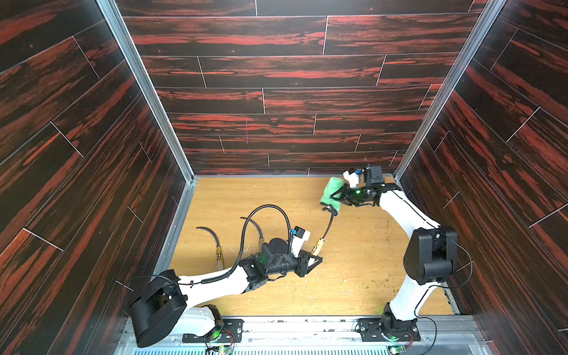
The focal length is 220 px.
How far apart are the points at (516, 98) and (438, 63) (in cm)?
30.2
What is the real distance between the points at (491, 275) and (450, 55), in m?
0.776
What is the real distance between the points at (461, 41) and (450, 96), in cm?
18.4
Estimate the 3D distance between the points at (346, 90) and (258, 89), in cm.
35.8
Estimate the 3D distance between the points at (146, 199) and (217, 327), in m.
0.561
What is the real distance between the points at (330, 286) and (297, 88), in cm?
79.2
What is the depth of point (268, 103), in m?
0.912
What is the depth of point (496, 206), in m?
0.676
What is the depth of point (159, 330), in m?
0.420
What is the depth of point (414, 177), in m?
1.103
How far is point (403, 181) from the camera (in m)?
1.244
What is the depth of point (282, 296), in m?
0.837
